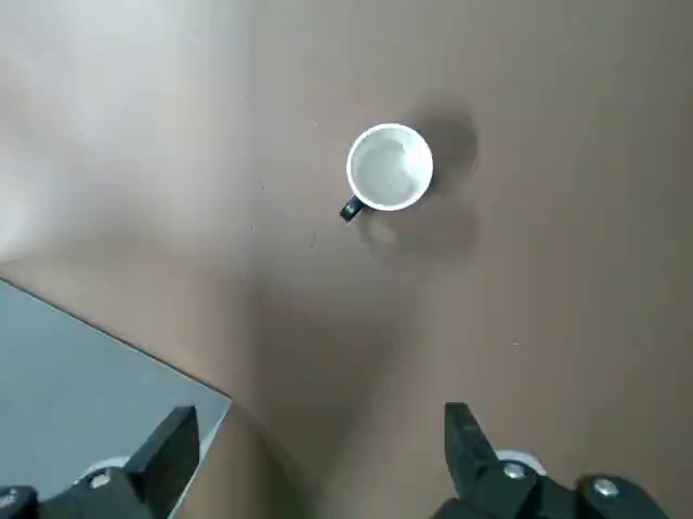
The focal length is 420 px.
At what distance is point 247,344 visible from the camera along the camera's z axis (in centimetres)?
58.2

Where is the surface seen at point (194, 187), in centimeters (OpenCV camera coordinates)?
(-20.6, -9.9, 56.1)

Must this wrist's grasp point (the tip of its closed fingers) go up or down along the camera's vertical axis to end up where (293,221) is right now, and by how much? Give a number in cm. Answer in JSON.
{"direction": "up", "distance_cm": 10.8}

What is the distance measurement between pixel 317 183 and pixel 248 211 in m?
0.100

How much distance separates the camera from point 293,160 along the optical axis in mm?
552

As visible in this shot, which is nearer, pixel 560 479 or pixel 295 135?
pixel 295 135

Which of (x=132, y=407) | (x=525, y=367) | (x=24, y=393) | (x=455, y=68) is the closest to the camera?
(x=24, y=393)

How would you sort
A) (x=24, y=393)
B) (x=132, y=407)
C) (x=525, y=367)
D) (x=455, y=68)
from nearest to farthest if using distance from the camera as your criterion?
(x=24, y=393), (x=132, y=407), (x=455, y=68), (x=525, y=367)

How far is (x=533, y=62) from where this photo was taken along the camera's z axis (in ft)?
1.723

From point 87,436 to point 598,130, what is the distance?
2.230 feet

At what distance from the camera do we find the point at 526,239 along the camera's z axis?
55.1 centimetres

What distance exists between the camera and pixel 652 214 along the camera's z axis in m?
0.541

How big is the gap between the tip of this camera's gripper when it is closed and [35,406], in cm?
40.7

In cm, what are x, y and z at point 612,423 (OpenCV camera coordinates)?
(36.6, 22.4, 57.5)

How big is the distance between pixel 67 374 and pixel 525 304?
0.569m

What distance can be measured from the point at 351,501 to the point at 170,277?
411 mm

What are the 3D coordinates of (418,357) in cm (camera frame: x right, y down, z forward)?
(9.7, 13.2, 57.5)

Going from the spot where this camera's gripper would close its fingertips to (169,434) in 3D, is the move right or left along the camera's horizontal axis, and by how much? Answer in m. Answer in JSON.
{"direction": "left", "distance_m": 0.043}

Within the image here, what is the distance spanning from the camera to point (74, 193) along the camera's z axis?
1.862 ft

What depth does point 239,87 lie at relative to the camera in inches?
21.38

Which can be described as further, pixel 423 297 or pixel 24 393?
pixel 423 297

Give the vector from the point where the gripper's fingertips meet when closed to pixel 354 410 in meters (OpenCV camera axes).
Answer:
(0.018, 0.155, 0.431)

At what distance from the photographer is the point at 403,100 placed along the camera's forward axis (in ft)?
1.762

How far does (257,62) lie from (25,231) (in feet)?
1.301

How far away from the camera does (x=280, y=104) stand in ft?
1.784

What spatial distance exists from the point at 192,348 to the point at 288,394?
0.490ft

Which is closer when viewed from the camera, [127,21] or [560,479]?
[127,21]
